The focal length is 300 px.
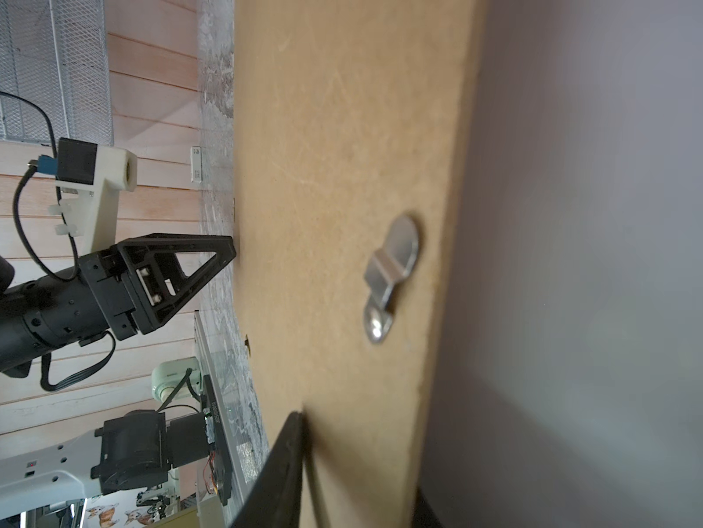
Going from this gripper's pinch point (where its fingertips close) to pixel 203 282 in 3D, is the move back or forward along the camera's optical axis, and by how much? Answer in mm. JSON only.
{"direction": "forward", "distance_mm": 139}

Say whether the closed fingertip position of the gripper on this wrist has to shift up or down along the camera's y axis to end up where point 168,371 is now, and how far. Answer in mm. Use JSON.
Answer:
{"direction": "down", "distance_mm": 157}

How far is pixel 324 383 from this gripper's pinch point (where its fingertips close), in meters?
0.02

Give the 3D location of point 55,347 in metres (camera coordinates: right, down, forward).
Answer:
(-0.236, 0.062, 0.222)

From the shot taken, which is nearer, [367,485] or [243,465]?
[367,485]

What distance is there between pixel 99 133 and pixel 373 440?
2.113ft

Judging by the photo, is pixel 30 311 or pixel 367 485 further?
pixel 30 311

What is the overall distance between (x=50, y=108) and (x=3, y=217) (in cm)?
21.5

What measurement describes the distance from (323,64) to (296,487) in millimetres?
95

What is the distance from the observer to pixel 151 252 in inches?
8.27

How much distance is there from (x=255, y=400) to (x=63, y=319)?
0.535ft

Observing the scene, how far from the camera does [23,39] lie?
0.39 meters

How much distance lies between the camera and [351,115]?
0.06 meters

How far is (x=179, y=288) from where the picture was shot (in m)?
0.23

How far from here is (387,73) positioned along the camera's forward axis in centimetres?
5.0

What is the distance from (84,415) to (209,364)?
410 millimetres

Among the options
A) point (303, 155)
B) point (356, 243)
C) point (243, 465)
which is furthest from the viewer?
point (243, 465)

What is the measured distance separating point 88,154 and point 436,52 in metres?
0.28

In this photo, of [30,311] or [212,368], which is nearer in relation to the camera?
[30,311]

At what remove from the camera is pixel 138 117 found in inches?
21.32

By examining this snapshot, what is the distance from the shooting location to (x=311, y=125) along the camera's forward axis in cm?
8.0

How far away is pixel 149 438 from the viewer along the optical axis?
14.98 inches

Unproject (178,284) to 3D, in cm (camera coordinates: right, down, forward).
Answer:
(-14.3, 1.6, 23.5)

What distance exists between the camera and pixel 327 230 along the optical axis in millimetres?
75

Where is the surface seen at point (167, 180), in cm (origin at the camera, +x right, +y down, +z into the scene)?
(-39.2, -16.6, 60.1)

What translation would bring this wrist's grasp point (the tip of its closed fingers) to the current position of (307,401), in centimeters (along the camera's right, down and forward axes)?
(-0.8, -0.7, 0.2)

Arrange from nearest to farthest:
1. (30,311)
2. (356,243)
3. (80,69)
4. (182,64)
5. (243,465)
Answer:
(356,243)
(30,311)
(243,465)
(80,69)
(182,64)
